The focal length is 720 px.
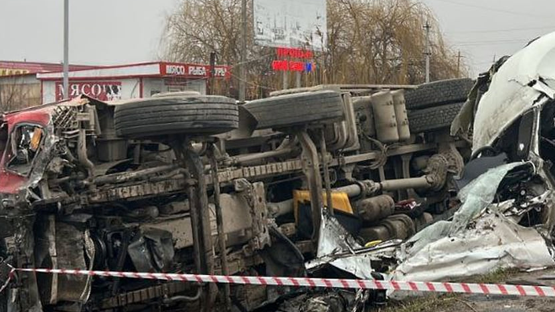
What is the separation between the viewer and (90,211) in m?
5.01

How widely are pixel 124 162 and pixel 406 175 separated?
4010 millimetres

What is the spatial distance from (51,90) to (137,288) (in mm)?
31635

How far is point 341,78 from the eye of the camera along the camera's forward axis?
31182 mm

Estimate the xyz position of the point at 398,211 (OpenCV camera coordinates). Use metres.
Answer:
(1.32, 0.60, 7.79)

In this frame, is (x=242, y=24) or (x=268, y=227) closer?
(x=268, y=227)

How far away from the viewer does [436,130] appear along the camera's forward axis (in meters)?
8.56

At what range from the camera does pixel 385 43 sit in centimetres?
3232

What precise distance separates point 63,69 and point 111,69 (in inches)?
574

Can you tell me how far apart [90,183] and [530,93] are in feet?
15.0

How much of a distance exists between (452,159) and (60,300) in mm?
5218

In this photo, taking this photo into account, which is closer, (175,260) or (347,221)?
(175,260)

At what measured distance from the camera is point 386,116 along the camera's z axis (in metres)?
7.99

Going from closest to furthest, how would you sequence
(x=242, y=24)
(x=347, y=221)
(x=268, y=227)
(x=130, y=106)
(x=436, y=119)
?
(x=130, y=106), (x=268, y=227), (x=347, y=221), (x=436, y=119), (x=242, y=24)

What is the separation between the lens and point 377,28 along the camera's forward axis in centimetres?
3234

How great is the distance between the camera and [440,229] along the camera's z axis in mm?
6396

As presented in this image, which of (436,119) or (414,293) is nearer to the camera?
(414,293)

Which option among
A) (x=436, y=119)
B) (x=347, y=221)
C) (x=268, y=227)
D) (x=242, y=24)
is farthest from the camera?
(x=242, y=24)

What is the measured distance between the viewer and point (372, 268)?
6.08 meters

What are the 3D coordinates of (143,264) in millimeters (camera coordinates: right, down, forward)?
(-929, 756, 5005)

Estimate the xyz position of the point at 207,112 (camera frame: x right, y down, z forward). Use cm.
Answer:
(-49, -31, 506)

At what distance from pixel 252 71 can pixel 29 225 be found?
29843 millimetres

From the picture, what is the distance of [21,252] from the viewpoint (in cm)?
460
